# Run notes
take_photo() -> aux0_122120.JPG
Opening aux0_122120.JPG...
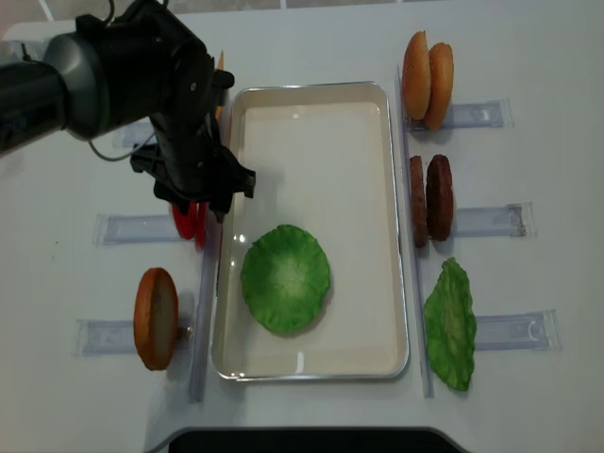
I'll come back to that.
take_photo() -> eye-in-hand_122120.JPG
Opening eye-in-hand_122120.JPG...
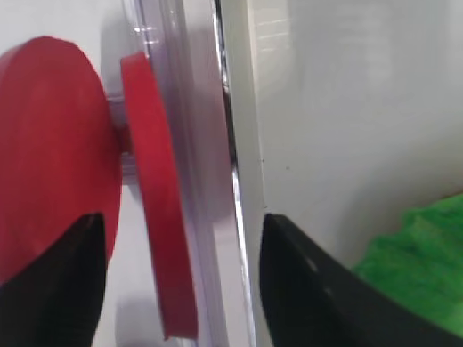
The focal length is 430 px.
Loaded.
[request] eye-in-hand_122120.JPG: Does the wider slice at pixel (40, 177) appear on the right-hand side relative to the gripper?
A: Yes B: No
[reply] B
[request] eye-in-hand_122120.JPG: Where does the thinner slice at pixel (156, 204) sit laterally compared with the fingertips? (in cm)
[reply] 0.6 cm to the left
